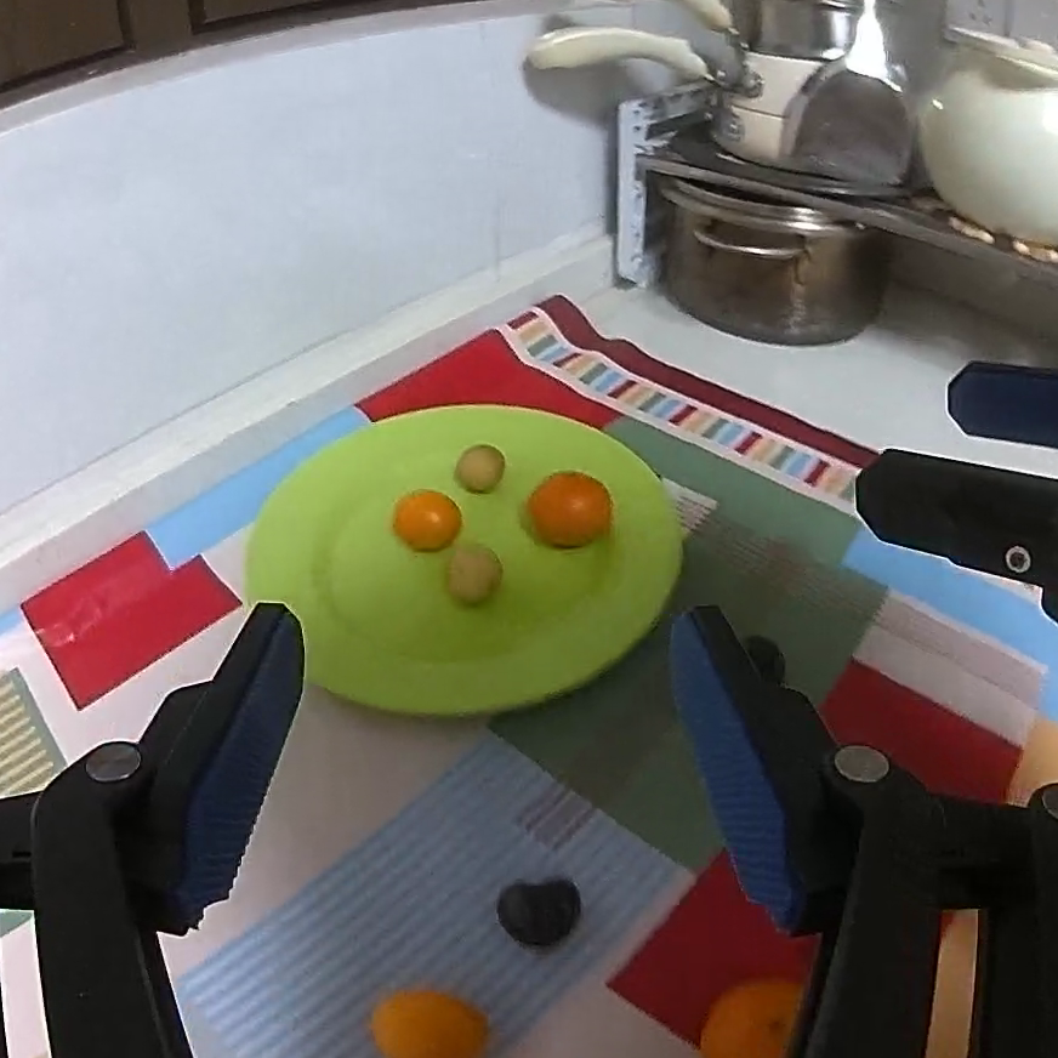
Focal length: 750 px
**Question:** If you faced the camera, which of your ears, left or right, would be farther from the white kettle?
**Answer:** right

**Question:** Compared with the left side of the image, does the right side show less or more of the white kettle?
**Answer:** more

**Question:** Counting pixel rows from the top of the image, which of the white kettle or the small orange at <572, 505> has the lower row index?
**Answer:** the white kettle

